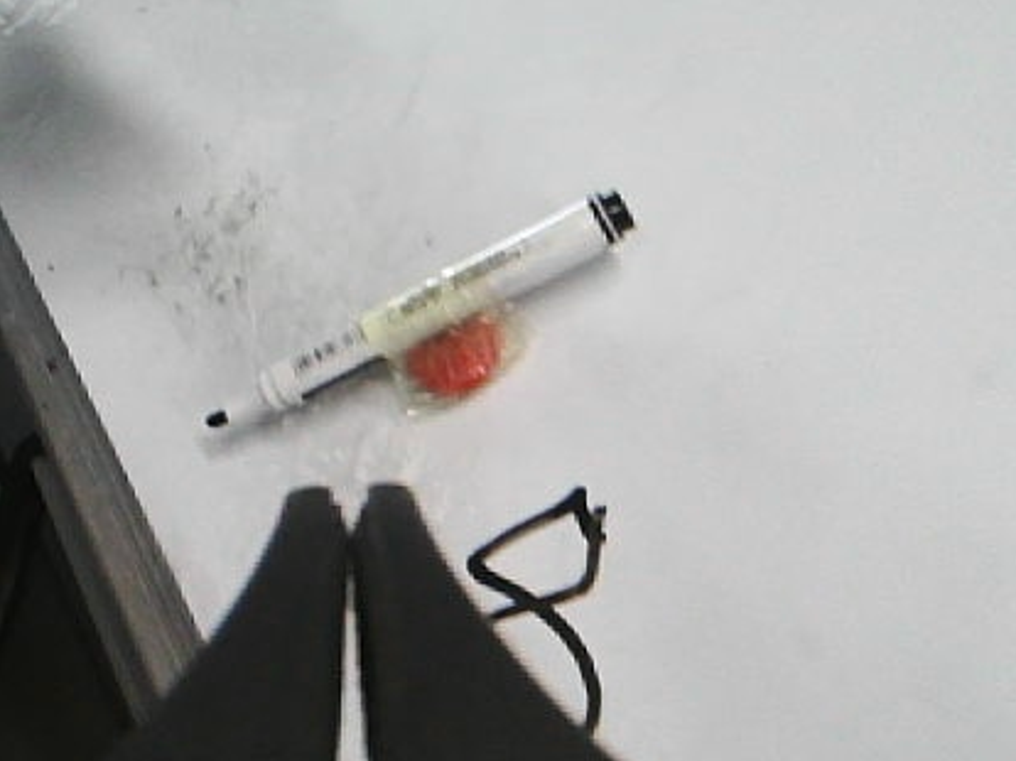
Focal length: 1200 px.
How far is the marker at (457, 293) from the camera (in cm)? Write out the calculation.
Physical size ≈ 13.9 cm
Opposite edges: (203, 421), (627, 209)
Size in pixels = √((627 - 203)² + (421 - 209)²) = 474 px
Distance from the camera = focal length · physical size / size in pixels = 1200 · 13.9 / 474 = 35.2 cm
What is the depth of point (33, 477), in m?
0.555
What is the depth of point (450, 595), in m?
0.091
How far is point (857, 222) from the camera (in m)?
0.318
